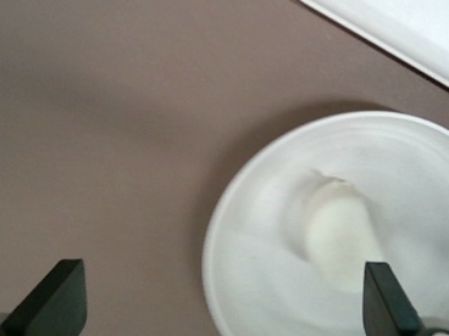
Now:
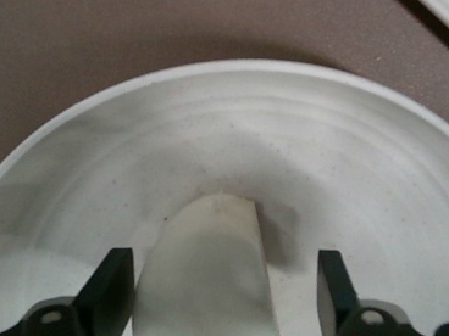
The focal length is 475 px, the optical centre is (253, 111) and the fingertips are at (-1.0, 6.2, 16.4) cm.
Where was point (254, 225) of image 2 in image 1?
[354, 195]
